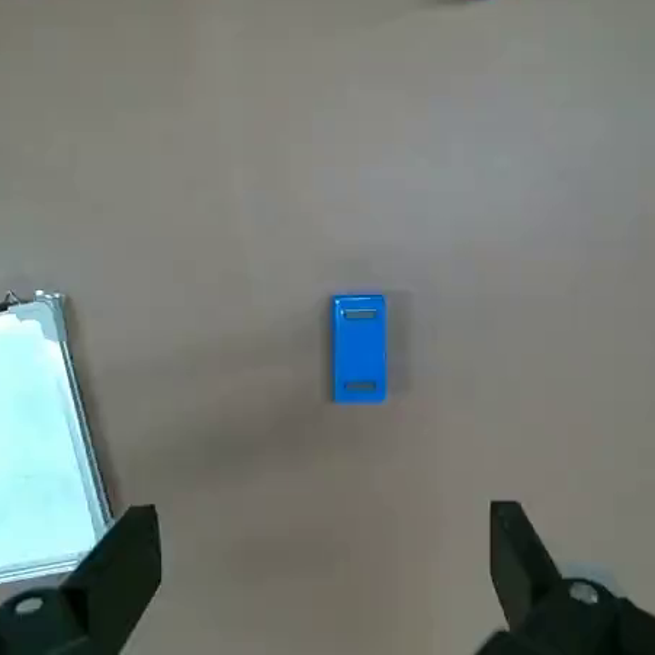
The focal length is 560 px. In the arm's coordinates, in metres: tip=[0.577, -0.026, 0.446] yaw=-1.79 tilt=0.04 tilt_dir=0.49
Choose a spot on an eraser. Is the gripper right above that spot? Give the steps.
Eraser: pixel (359, 346)
Where the gripper would land: (364, 329)
Offset right in the picture ≈ -0.006 m
Offset up in the picture ≈ -0.017 m
Picture right, in the arm's axes = (cos(yaw), sin(yaw)) = (cos(-1.79), sin(-1.79)) = (-0.217, -0.976)
Picture up, in the arm's axes = (-sin(yaw), cos(yaw)) = (0.976, -0.217)
Move = offset right × picture right + offset up × picture up = -0.006 × (-0.217, -0.976) + (-0.017) × (0.976, -0.217) = (-0.015, 0.010) m
Target = tip + move = (0.577, -0.026) + (-0.015, 0.010) = (0.562, -0.016) m
Distance to move = √((-0.015)² + 0.010²) = 0.018 m
Lined up (within 0.02 m)? 0.018 < 0.02, so yes
